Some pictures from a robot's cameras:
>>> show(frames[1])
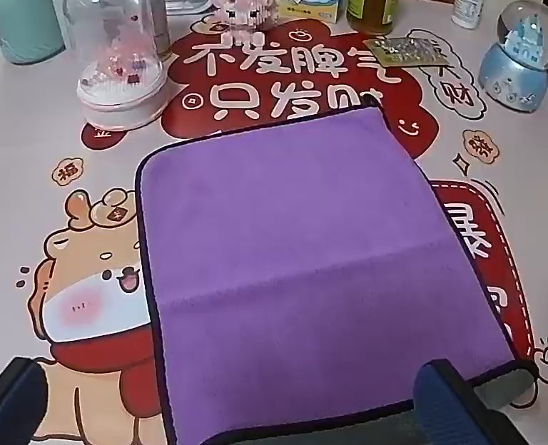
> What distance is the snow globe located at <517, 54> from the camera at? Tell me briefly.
The snow globe located at <517, 54> sits about 0.493m away.
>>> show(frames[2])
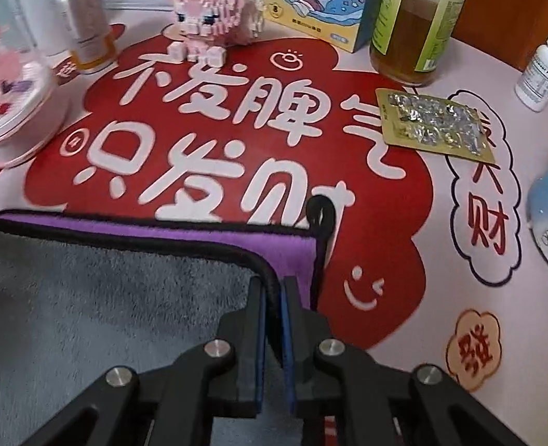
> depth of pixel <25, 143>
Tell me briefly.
The depth is 0.207m.
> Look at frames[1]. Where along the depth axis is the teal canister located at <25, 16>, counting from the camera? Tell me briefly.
Roughly 0.489m.
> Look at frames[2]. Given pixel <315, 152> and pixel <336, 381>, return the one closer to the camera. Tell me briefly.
Looks like pixel <336, 381>.
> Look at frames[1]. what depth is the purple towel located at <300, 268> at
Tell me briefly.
The depth is 0.370m.
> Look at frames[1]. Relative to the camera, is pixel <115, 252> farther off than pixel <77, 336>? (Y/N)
Y
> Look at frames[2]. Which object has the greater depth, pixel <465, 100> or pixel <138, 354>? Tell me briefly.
It's pixel <465, 100>.
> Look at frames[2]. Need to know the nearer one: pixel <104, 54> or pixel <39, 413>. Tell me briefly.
pixel <39, 413>
